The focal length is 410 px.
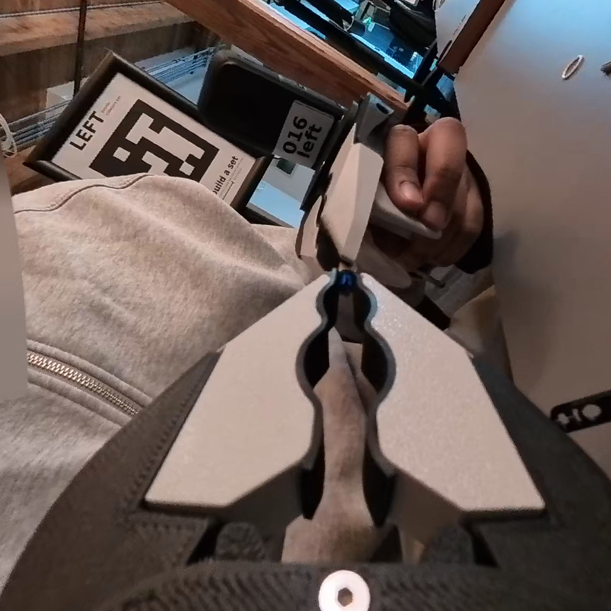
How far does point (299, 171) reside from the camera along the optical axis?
463.3 centimetres

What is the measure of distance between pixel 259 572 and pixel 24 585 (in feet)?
0.103

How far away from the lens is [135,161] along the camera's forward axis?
734 millimetres

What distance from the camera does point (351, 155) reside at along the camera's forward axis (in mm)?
183

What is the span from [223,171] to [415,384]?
0.750 m

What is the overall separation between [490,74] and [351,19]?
36.4 cm

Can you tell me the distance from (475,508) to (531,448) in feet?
0.056

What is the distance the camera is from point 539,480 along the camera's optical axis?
0.209 ft

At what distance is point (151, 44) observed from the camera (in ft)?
16.328

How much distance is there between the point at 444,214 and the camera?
193 millimetres

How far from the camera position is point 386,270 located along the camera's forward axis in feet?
0.700

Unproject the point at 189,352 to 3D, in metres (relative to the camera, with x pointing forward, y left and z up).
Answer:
(0.281, 0.073, -0.032)

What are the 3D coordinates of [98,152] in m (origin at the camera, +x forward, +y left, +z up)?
(0.720, 0.329, 0.247)

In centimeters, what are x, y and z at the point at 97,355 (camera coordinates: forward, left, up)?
(25.9, 12.0, -3.0)

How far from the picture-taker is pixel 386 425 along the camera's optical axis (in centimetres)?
7.6

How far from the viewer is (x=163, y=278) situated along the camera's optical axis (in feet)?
1.028
